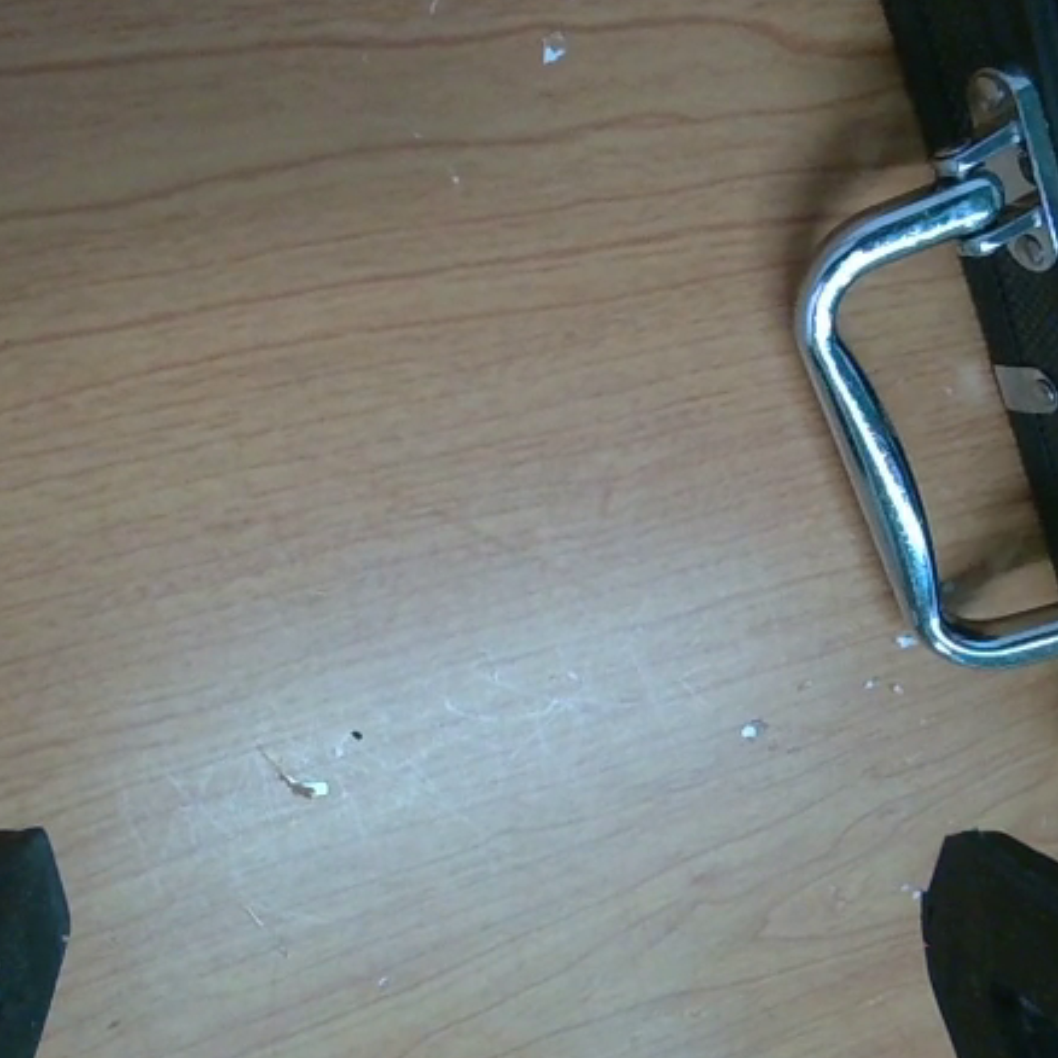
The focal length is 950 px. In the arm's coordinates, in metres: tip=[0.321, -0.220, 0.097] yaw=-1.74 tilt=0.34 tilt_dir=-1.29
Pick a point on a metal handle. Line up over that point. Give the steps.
Metal handle: at (873, 460)
Going straight down, the gripper lands at: (354, 614)
Offset right in the picture ≈ 0.102 m
Offset up in the picture ≈ 0.025 m
Picture right, in the arm's axes = (cos(yaw), sin(yaw)) = (cos(-1.74), sin(-1.74)) = (-0.168, -0.986)
Picture up, in the arm's axes = (-sin(yaw), cos(yaw)) = (0.986, -0.168)
Move = offset right × picture right + offset up × picture up = 0.102 × (-0.168, -0.986) + 0.025 × (0.986, -0.168) = (0.008, -0.105) m
Target = tip + move = (0.321, -0.220) + (0.008, -0.105) = (0.329, -0.325) m
Length of the move = √(0.008² + (-0.105)²) = 0.105 m
Lined up to begin with (within 0.02 m)? 0.105 ≥ 0.02, so no
